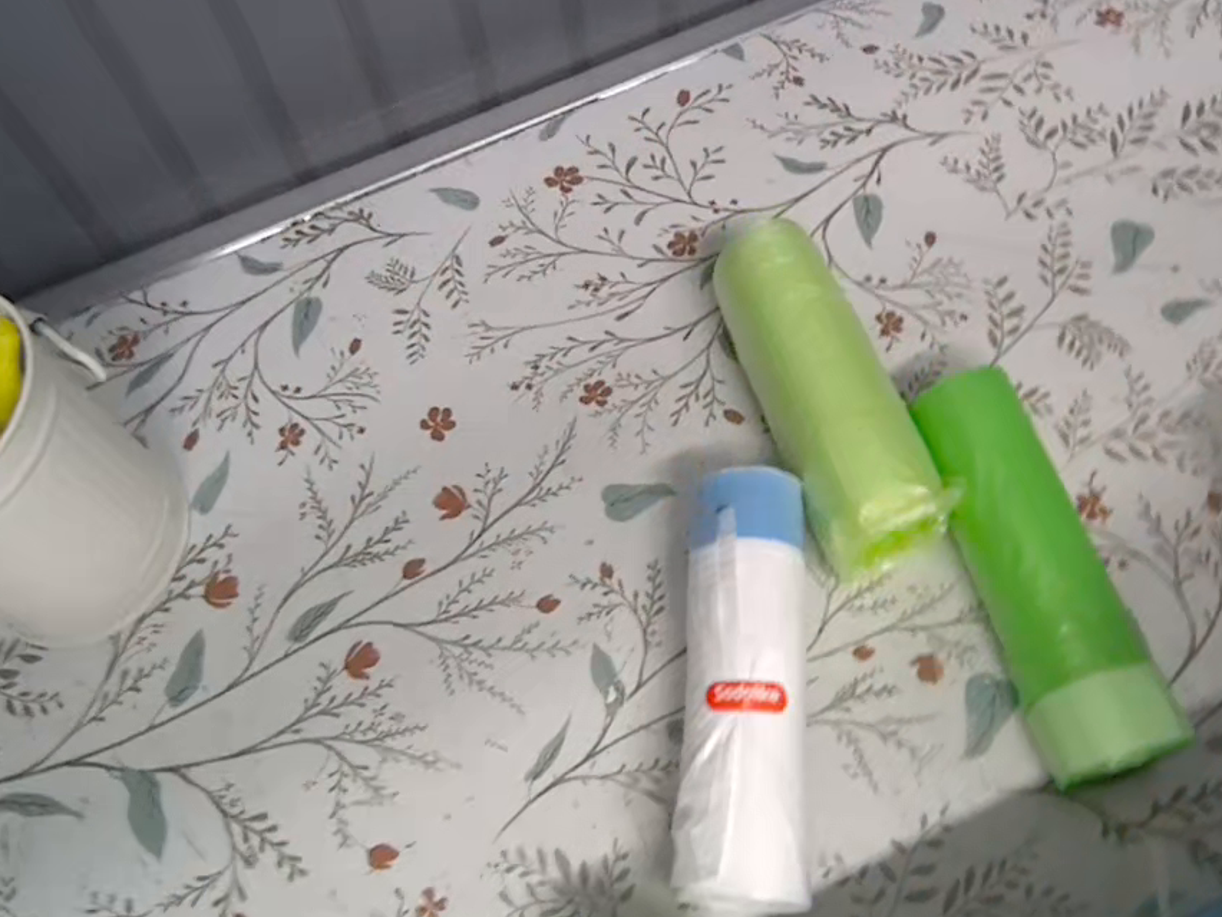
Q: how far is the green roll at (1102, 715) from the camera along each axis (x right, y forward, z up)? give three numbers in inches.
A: (6.6, 12.6, -2.9)
